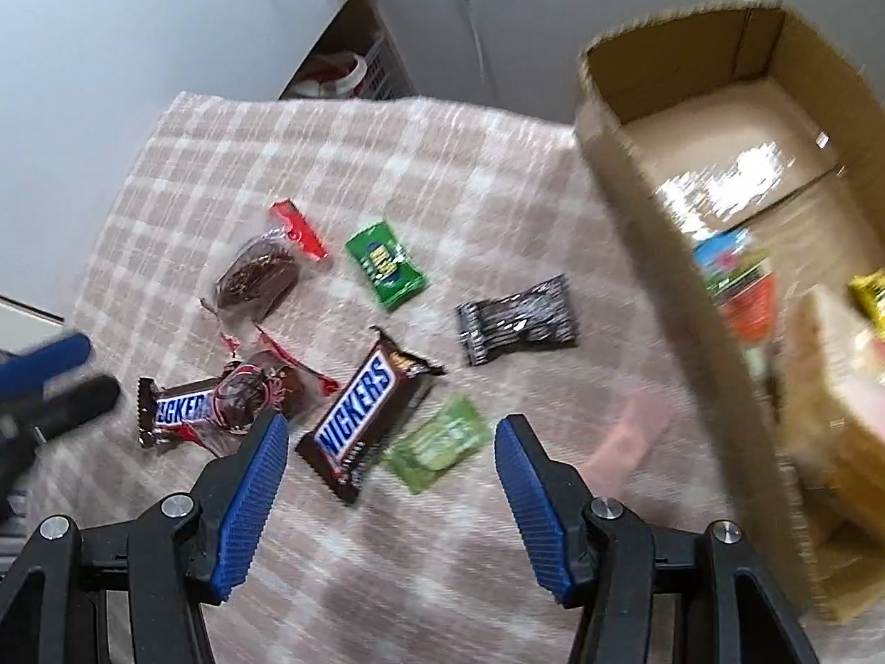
### How far from the camera would you say the black wrapper located at (517, 319) is?
A: 4.0 inches
B: 7.0 inches
B

### Of the pale green packet located at (439, 444) and the dark green packet located at (385, 264), which one is farther from the camera?
A: the dark green packet
B: the pale green packet
A

### What's the minimum gripper opening that fits around the dark green packet located at (385, 264), in inches?
0.9 inches

### How far does the camera sit from the pink checked cloth located at (371, 629)?
A: 6.5 inches
B: 3.2 inches
C: 1.6 inches
A

